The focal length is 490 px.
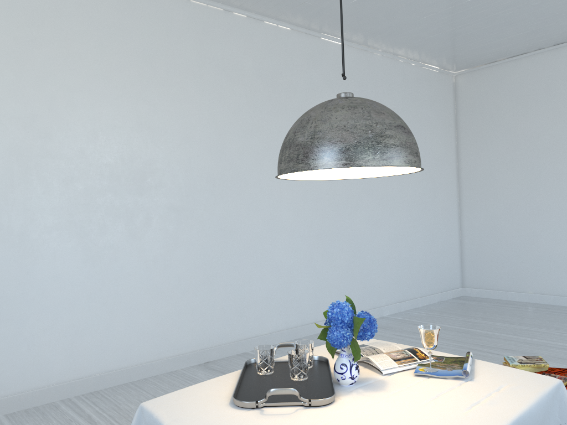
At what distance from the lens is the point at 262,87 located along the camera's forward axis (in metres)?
5.48

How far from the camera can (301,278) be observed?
5.81 meters

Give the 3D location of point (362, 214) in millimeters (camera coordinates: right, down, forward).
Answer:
(1051, -93, 6540)

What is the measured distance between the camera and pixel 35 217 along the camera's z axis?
3951 millimetres

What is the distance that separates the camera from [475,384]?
200cm

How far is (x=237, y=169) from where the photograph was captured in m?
5.24

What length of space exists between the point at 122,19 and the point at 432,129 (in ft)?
16.3

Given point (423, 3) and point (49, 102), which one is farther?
point (423, 3)

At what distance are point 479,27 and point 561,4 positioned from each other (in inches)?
35.6

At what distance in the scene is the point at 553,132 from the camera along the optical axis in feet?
22.9

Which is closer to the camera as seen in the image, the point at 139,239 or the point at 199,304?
the point at 139,239

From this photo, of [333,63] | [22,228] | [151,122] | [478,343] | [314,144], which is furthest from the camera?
[333,63]

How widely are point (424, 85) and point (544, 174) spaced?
218cm

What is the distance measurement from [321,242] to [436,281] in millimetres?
2594

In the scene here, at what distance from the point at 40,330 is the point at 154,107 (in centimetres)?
220

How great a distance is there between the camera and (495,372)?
83.8 inches

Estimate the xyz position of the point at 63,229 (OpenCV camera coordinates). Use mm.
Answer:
(-1831, 66, 4085)

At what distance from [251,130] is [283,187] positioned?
0.75 meters

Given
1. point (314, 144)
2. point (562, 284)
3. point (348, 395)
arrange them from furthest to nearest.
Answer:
point (562, 284)
point (348, 395)
point (314, 144)

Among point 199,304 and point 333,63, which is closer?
point 199,304

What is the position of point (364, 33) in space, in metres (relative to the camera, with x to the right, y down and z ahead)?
(1.01, -2.35, 6.14)

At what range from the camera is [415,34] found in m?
6.25

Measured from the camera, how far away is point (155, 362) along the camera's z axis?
180 inches
